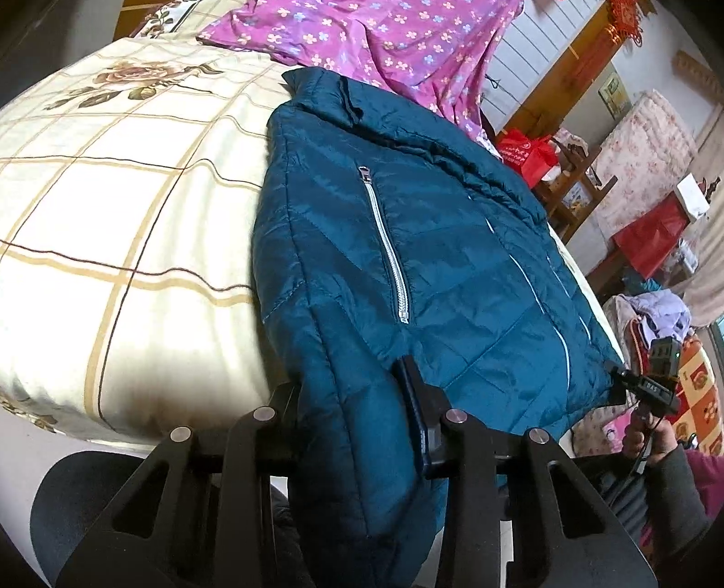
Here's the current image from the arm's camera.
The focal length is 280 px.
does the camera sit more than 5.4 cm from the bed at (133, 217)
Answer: yes
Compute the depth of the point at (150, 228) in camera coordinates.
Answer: Approximately 12.2 cm.
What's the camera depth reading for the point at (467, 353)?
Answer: The depth is 15.2 cm.
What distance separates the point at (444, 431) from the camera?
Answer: About 7.0 cm from the camera.
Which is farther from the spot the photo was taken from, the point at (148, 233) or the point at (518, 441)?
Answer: I think the point at (148, 233).
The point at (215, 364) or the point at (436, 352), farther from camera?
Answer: The point at (436, 352) is further away.
